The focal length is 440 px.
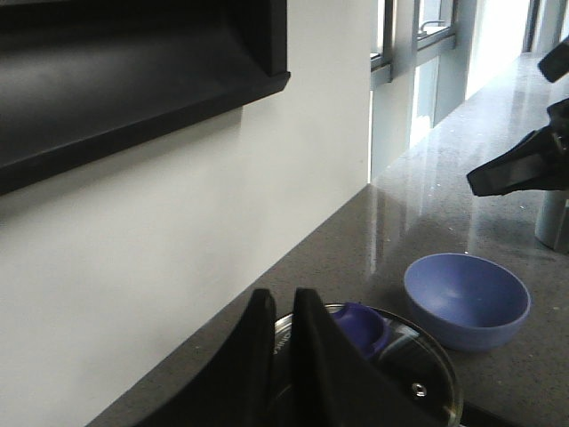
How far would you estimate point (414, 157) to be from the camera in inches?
42.85

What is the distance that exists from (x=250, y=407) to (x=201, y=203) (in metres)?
0.507

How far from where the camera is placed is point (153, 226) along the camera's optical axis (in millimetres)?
501

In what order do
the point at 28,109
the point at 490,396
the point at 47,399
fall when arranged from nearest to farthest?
the point at 28,109, the point at 47,399, the point at 490,396

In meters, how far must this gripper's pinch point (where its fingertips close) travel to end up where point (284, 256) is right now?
0.635

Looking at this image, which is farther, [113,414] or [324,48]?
[324,48]

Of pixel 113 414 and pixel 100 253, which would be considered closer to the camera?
pixel 100 253

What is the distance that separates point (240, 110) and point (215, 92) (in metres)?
0.128

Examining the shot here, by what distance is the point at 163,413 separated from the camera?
56 mm

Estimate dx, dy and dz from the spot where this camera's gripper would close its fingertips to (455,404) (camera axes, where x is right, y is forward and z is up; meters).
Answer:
(0.124, 0.205, -0.118)

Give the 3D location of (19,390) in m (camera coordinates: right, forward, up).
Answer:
(-0.250, 0.415, -0.184)

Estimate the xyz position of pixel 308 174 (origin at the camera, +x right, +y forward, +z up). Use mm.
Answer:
(41, 758, 36)

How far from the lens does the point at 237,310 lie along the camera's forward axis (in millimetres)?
635

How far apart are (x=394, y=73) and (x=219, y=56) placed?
54.85 inches

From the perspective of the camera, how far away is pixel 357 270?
70.3 centimetres

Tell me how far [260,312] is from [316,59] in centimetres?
65.1

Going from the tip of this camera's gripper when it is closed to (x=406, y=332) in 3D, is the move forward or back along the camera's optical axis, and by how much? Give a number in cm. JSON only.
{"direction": "forward", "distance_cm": 27.1}

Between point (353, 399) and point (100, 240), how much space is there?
431 mm

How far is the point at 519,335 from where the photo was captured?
56.5cm

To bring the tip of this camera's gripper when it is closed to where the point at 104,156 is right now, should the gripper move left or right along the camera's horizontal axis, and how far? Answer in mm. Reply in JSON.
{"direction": "left", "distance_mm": 149}

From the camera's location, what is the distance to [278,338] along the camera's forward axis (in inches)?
3.27

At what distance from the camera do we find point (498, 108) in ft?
4.588

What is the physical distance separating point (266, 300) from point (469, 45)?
2.444 m

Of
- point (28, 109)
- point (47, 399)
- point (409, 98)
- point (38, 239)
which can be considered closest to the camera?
point (28, 109)

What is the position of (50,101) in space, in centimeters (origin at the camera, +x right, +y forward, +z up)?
(-17.8, 33.6, 7.1)

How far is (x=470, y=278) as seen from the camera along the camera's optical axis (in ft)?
1.998

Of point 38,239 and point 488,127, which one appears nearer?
point 38,239
